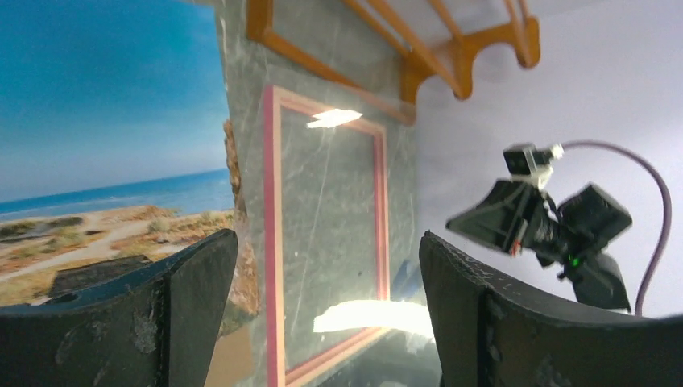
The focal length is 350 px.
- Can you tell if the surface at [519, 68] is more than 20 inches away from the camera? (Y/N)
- Y.
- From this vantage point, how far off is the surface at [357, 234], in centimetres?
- 68.6 centimetres.
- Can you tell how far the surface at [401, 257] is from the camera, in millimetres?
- 845 millimetres.
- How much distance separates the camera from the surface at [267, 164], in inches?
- 19.7 inches.
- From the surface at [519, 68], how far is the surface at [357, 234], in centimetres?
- 57.6 centimetres.
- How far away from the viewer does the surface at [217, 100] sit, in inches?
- 16.9 inches.
